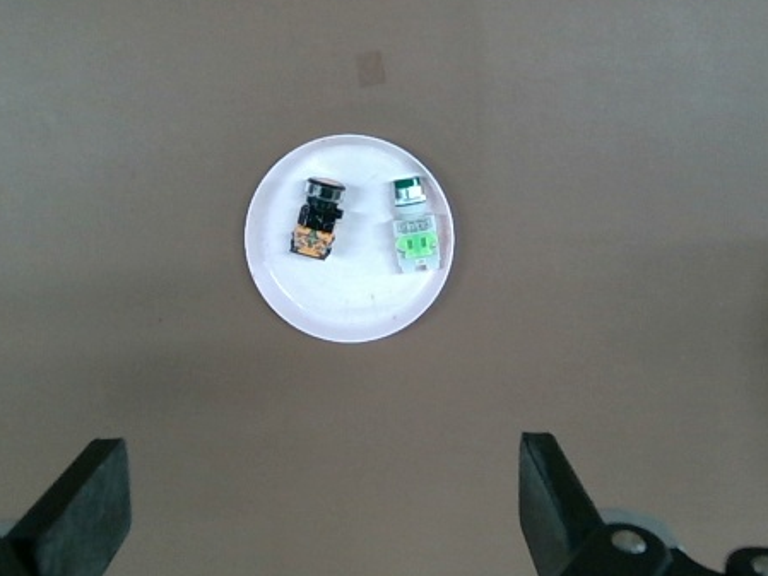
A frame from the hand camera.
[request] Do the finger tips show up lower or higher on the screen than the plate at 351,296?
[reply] lower
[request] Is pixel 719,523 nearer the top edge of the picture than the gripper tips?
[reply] no
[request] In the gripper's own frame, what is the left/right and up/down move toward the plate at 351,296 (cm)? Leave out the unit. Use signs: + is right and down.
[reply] [-0.7, 6.4]
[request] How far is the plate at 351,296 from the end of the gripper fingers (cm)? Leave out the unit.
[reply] 44.2
